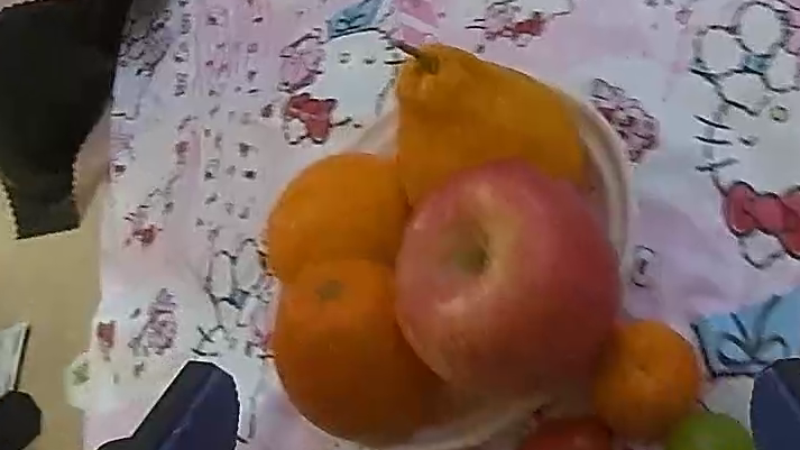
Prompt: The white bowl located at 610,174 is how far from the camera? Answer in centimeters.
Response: 30.6 centimeters

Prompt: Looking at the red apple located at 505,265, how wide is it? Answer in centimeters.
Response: 7.7 centimeters

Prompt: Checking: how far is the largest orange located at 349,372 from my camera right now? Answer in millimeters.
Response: 253 millimeters

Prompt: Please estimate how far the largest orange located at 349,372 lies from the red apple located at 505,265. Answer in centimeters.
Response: 8.2 centimeters

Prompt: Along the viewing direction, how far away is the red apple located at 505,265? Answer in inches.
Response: 8.6 inches

